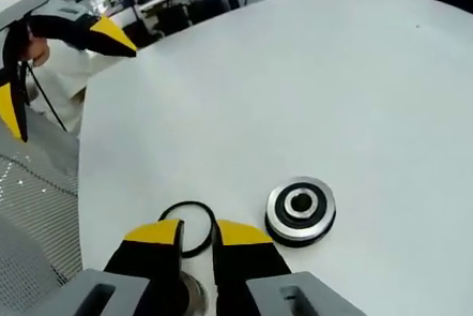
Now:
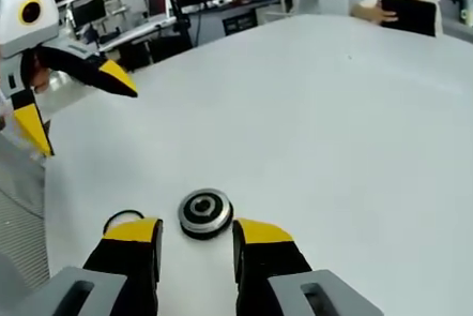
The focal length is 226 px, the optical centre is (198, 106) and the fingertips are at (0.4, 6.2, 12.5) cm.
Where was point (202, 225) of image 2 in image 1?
[301, 229]
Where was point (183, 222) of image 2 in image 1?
[273, 223]
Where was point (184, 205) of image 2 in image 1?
[273, 199]
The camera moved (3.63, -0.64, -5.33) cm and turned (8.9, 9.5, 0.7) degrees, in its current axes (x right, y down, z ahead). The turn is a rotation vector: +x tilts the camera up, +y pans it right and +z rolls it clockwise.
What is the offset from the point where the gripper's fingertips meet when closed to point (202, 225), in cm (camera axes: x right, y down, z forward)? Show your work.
Match in image 1: (301, 229)
Lens distortion: too large to triangulate
Depth by eye ≈ 14.9 cm
Right of the camera ≈ 0.3 cm
Down from the camera ≈ 8.7 cm
Offset = (right, down, depth) - fingertips = (0.3, 8.7, 14.9) - (0.4, 6.2, 12.5) = (-0.1, 2.5, 2.4) cm
Between the fingers? no
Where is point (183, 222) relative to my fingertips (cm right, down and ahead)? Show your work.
Match in image 1: (273, 223)
Lens distortion: too large to triangulate
Depth by eye ≈ 15.6 cm
Right of the camera ≈ -1.1 cm
Down from the camera ≈ 8.8 cm
Offset = (right, down, depth) - fingertips = (-1.1, 8.8, 15.6) - (0.4, 6.2, 12.5) = (-1.5, 2.6, 3.1) cm
Between the fingers? no
